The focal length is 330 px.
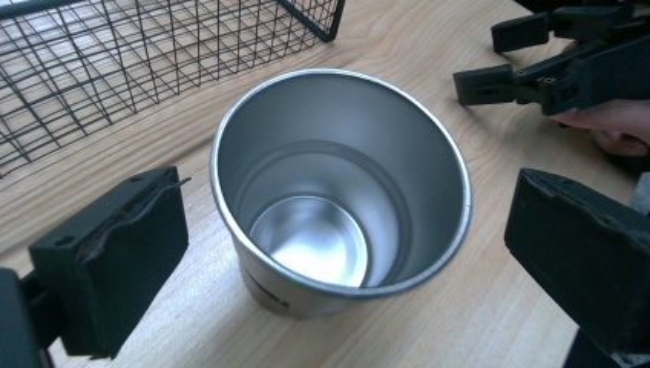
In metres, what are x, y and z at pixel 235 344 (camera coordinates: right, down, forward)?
(-0.039, 0.069, 0.144)

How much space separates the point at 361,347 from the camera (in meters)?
0.152

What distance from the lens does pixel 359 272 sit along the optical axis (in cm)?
16.2

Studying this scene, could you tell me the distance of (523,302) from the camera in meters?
0.177

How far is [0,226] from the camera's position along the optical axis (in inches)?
5.89

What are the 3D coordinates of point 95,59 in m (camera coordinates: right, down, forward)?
(-0.142, -0.078, 0.204)

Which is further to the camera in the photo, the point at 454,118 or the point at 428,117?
the point at 454,118

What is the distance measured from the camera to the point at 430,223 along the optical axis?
11.8 cm

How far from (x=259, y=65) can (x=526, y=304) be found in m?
0.219

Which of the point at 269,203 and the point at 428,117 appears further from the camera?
the point at 269,203

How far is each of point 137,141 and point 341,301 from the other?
15.4 centimetres

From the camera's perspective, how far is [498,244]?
0.634ft

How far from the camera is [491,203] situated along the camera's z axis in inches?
8.17

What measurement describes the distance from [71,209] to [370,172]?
14.4cm

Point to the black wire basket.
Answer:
[115, 69]

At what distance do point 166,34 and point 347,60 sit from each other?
12.8 cm

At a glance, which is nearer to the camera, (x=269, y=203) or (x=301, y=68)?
(x=269, y=203)

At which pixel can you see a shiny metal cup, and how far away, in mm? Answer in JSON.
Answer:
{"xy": [342, 190], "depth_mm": 165}

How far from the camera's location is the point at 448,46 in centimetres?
28.7
